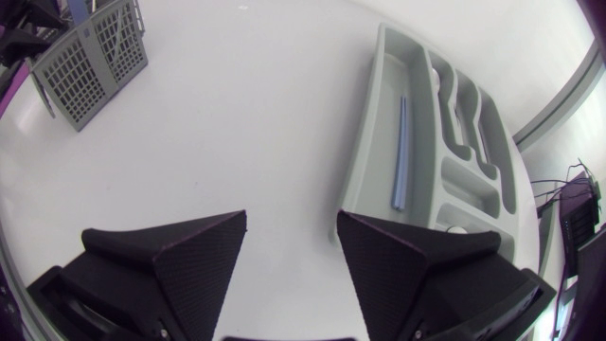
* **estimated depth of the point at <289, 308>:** 5.4 inches.
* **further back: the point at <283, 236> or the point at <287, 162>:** The point at <287, 162>.
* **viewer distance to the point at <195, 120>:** 8.0 inches.
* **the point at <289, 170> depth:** 7.7 inches.
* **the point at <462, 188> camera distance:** 8.0 inches.
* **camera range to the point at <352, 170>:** 6.4 inches.
